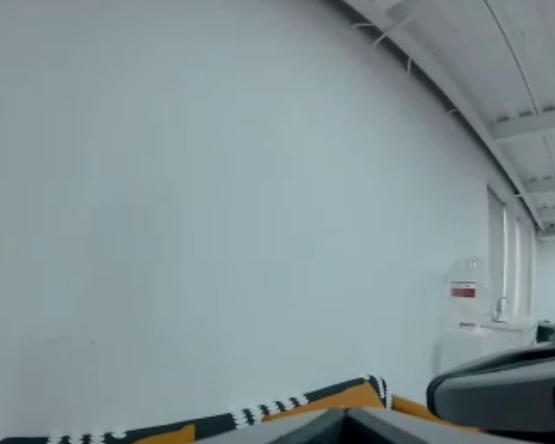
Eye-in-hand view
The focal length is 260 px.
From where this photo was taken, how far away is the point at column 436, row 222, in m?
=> around 1.68 m
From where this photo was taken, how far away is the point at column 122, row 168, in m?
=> around 0.83 m
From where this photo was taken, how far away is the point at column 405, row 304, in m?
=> around 1.33 m
